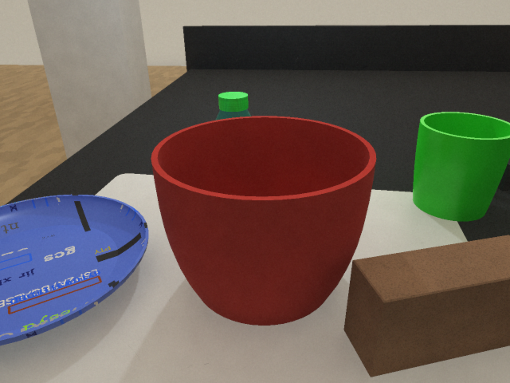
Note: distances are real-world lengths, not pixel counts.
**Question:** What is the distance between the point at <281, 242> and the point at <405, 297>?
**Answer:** ~75 millimeters

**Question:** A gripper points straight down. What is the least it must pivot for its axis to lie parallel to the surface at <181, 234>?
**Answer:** ~5°

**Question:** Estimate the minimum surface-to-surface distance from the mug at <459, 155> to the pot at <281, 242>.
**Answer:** ~116 millimeters

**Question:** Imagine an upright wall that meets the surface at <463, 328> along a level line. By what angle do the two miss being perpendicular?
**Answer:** ~90°

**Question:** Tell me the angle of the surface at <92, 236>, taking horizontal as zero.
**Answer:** ~0°

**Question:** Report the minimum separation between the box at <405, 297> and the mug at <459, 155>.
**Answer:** ~115 millimeters

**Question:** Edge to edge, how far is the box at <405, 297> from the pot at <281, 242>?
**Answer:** ~8 millimeters

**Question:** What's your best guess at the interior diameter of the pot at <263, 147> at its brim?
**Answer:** ~149 millimeters

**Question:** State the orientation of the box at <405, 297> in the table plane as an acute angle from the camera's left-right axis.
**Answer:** ~13°

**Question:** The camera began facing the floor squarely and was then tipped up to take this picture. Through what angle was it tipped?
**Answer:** ~63°

